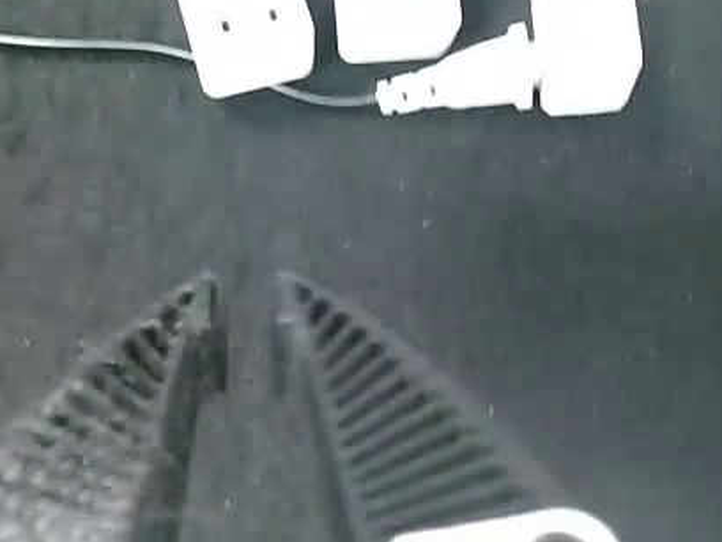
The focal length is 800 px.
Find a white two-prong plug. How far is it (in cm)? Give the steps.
Location: (462, 94)
Edges: (414, 112), (537, 59)
Span in pixels = √((537 − 414)² + (112 − 59)²) = 134 px
True span ≈ 3.3 cm
Distance from the camera = focal length × true span ÷ span in pixels = 800 × 3.3 ÷ 134 = 19.7 cm
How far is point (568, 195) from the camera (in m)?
0.199
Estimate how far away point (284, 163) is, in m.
0.206
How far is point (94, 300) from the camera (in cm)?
20.4
